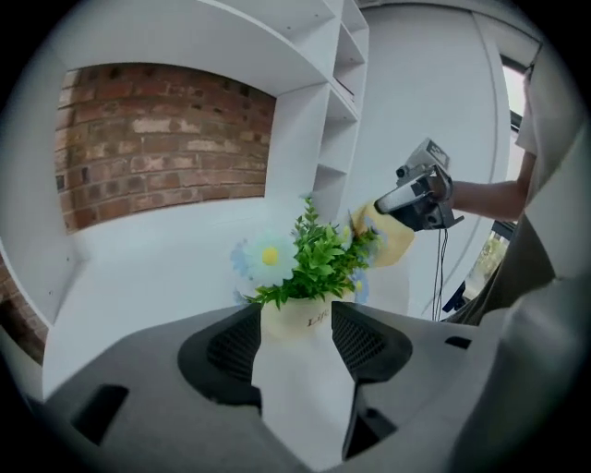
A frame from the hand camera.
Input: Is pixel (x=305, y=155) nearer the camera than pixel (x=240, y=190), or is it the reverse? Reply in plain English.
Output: Pixel (x=305, y=155) is nearer.
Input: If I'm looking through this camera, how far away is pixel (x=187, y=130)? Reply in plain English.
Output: About 31.9 cm.
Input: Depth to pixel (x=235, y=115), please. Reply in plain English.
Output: The camera is 40.6 cm from pixel (x=235, y=115).
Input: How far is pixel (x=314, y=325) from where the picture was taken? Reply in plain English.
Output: The depth is 17.4 cm.
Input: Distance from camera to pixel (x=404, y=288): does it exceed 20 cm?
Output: yes
